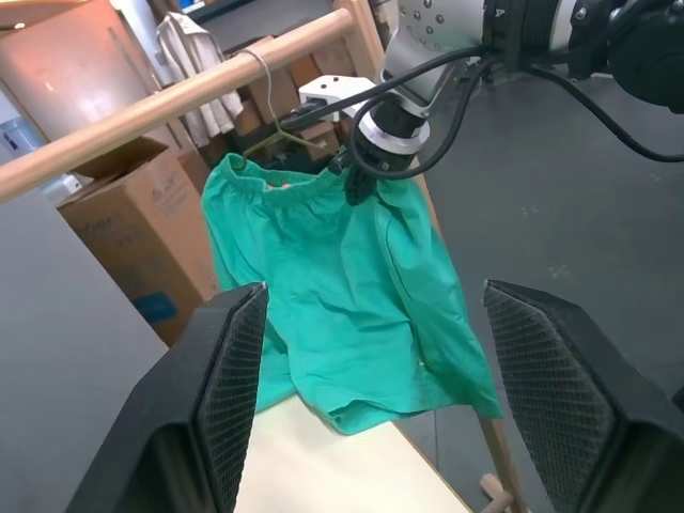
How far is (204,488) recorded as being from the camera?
0.065 meters

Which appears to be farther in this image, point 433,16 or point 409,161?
point 409,161

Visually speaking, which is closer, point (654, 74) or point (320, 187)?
point (654, 74)

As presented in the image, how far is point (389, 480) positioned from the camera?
0.332 m

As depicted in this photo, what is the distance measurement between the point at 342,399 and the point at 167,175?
0.846 metres

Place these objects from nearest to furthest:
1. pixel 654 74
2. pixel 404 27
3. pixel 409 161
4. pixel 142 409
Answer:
pixel 142 409 → pixel 654 74 → pixel 404 27 → pixel 409 161

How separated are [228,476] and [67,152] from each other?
13.89 inches

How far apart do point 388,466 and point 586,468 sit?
0.306 m

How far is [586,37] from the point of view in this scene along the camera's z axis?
24.5 cm

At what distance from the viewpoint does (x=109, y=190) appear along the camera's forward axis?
0.927 m

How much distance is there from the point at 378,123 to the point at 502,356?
0.954 feet

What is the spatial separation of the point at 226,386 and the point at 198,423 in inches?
0.40

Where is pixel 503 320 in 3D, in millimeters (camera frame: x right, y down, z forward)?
(37, 14, 96)

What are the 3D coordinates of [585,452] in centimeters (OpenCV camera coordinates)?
(3.9, 3.1, 6.6)

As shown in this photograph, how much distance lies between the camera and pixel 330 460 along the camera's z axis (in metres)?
0.365

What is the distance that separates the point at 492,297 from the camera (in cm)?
10.3

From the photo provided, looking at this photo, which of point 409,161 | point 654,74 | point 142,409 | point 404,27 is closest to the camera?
point 142,409

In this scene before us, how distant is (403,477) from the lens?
32.9 cm

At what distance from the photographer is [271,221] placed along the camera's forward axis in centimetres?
46.2

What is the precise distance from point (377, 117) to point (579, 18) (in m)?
0.157

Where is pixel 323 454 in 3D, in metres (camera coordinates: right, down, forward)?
(-0.016, 0.174, 0.371)

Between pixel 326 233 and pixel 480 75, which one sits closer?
pixel 480 75

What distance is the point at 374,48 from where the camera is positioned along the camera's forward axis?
387 mm
